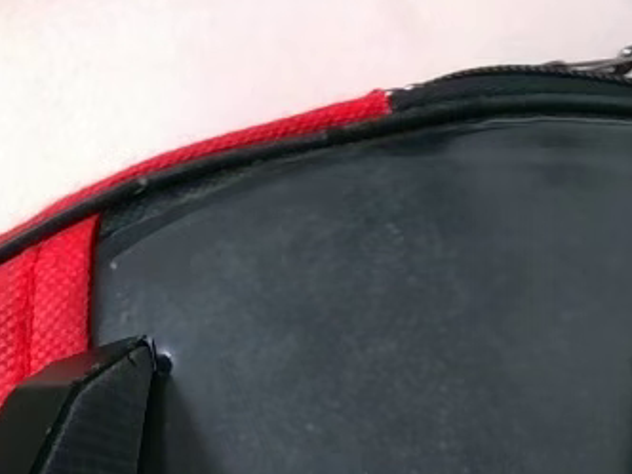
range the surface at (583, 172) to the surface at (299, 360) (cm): 5.5
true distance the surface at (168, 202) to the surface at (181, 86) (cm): 3.7
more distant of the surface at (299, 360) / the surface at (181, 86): surface at (181, 86)
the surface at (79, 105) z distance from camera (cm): 13.6
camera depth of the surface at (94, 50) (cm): 14.3
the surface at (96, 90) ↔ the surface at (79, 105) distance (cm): 0.4
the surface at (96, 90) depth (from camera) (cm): 13.8
